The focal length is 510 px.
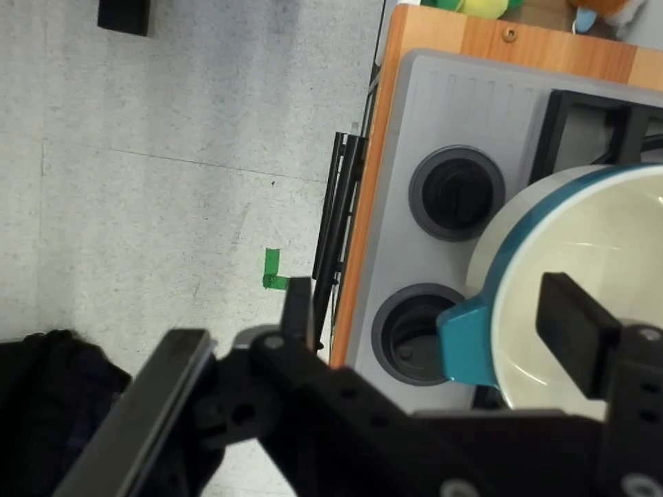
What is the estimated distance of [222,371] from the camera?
111 mm

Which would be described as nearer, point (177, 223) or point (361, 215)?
point (361, 215)

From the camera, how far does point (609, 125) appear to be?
0.248 meters

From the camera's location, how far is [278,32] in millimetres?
828

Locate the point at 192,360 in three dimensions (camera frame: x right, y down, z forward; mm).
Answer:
(-28, 22, 102)

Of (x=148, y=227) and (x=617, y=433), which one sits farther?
(x=148, y=227)

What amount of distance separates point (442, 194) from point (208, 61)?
701mm

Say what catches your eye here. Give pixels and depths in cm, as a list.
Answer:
- pot (656, 241): 21.4 cm

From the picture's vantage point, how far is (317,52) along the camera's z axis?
0.832 meters

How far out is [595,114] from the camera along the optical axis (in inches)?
9.73

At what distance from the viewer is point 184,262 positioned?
929 mm

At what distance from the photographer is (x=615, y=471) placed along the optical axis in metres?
0.075

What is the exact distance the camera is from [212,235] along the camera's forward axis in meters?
0.916

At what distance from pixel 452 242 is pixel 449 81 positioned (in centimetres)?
8.2

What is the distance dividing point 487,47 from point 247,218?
688 mm

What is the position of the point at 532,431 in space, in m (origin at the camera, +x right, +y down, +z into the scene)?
(0.038, 0.034, 0.094)

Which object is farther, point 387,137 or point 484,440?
point 387,137

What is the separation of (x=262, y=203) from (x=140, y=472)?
2.737 feet
